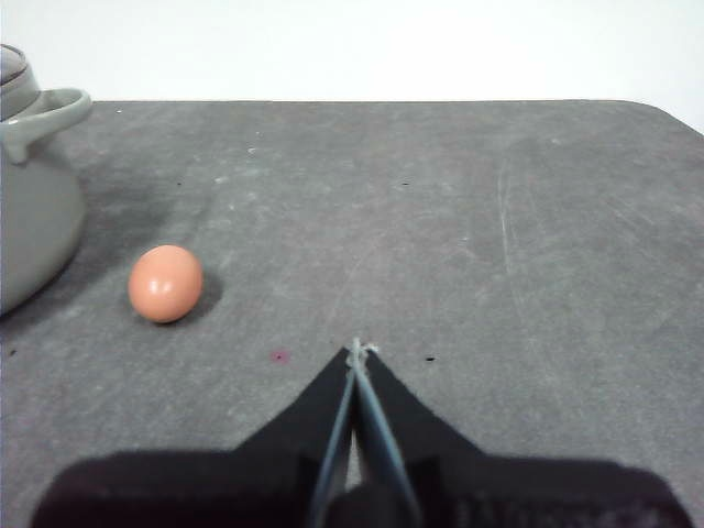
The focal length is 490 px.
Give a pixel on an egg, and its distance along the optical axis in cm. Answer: <165, 283>, 30 cm
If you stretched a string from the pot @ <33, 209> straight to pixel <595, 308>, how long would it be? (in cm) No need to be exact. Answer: 36 cm
